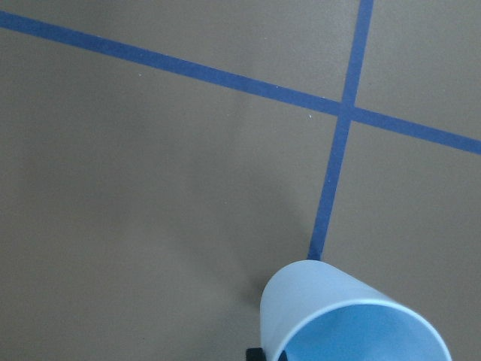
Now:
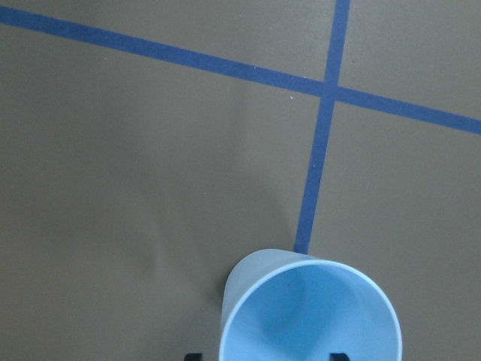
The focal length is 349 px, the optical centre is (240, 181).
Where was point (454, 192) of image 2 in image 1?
[462, 211]
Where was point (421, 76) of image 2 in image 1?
[433, 99]
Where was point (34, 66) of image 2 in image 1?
[73, 79]
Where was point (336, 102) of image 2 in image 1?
[352, 122]
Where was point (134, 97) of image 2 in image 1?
[163, 111]
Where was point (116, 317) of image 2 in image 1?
[138, 316]
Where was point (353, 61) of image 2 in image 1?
[370, 83]
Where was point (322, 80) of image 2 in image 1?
[340, 100]
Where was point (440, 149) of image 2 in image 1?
[449, 169]
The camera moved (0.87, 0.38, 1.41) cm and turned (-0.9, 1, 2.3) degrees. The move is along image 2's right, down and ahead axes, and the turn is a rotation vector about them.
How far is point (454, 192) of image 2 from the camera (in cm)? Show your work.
Match in image 1: (462, 211)
Lens distortion: small
With the camera's turn undone = (462, 211) rotated by (0.9, -1, -2.3) degrees = (454, 196)
Shift in y = 196 - 192 = 4 px, too small to triangulate
Estimated depth ≈ 24.4 cm
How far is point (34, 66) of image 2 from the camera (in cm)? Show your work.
Match in image 1: (73, 79)
Lens distortion: small
With the camera's turn undone = (73, 79) rotated by (0.9, -1, -2.3) degrees = (61, 79)
Shift in x = 61 - 34 = 27 px
Pixels from centre = 61 - 240 = -179 px
Depth = (focal length · move right - pixels from centre · move ahead) / shift = (349 · 0.87 - (-179) · 1.41) / 27 = (303.63 - (-252.39)) / 27 = 556.02 / 27 = 20.6 cm
